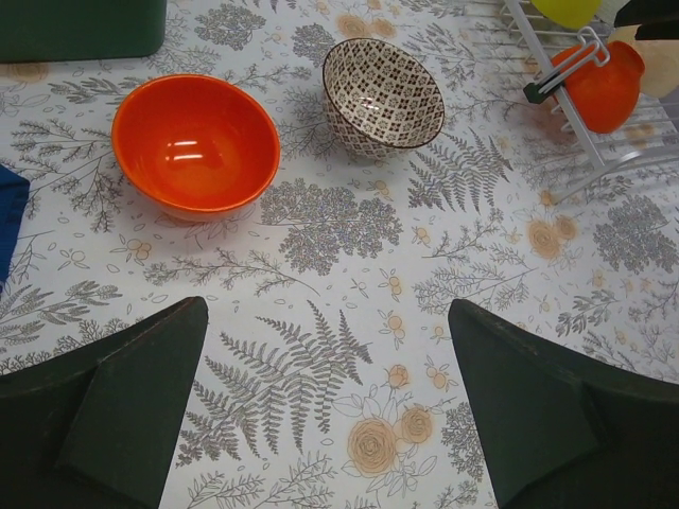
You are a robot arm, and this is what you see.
Operator: Which is nearer in depth, the spot at <384, 19> or the spot at <263, 44>?
(1) the spot at <384, 19>
(2) the spot at <263, 44>
Robot: 2
Operator: In this picture, how far from the camera is the spot at <545, 204>?
(1) 720 millimeters
(2) 1109 millimeters
(3) 467 millimeters
(4) 303 millimeters
Robot: 3
Operator: For this image, determine the depth of the spot at <33, 481>.
(1) 67 millimeters
(2) 126 millimeters
Robot: 1
Operator: Depth of the spot at <42, 154> from the viewer?
(1) 115 millimeters
(2) 303 millimeters
(3) 186 millimeters
Robot: 2
Operator: What distance separates the spot at <202, 436> from the camera?
(1) 275 millimeters
(2) 546 millimeters
Robot: 1
